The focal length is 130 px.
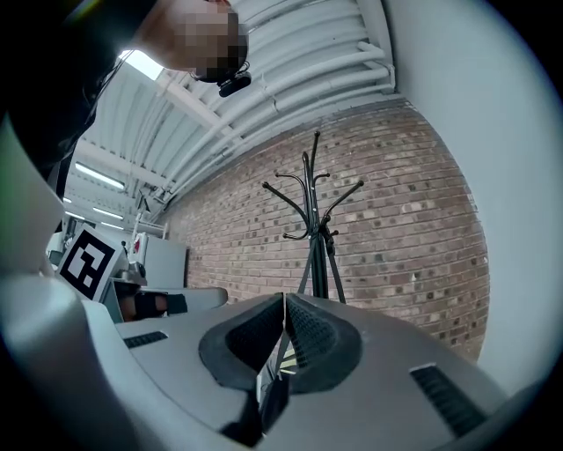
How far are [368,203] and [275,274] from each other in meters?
0.702

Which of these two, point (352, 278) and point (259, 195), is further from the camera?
point (259, 195)

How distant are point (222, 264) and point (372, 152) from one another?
4.801 ft

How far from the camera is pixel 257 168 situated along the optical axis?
121.5cm

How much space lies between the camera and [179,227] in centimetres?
187.5

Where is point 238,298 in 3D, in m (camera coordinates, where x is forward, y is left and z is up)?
(0.925, 0.345, -0.557)

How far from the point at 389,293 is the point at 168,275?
1945mm

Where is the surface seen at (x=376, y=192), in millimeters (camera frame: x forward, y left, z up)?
(654, -532, 191)

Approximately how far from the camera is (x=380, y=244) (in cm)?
58.8

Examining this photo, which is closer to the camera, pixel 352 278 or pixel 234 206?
pixel 352 278

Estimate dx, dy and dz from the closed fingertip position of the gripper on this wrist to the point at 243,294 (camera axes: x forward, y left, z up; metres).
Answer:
(0.809, 0.297, -0.465)

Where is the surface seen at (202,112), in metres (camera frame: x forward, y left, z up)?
(1.055, 0.886, 1.248)

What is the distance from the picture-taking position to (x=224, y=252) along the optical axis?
112.6 centimetres

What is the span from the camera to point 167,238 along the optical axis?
83.13 inches

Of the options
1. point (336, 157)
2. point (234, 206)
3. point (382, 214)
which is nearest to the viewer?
point (382, 214)

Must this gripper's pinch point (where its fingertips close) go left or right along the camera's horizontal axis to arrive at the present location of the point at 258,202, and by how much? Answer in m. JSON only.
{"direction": "left", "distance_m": 0.203}

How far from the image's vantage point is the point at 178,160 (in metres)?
1.775

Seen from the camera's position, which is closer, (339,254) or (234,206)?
(339,254)

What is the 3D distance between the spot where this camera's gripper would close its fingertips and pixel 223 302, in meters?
0.077

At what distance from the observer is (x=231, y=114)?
0.945m

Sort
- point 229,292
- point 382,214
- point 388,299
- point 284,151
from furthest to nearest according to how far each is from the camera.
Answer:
point 284,151 → point 229,292 → point 382,214 → point 388,299

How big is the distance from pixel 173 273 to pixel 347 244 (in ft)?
5.800

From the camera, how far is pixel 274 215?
3.150ft

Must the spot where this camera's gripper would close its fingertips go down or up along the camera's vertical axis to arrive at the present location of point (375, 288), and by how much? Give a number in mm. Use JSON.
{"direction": "down", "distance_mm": 256}

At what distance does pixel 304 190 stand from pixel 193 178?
1.909 m

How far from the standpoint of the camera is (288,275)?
788 mm

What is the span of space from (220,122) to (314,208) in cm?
128.1
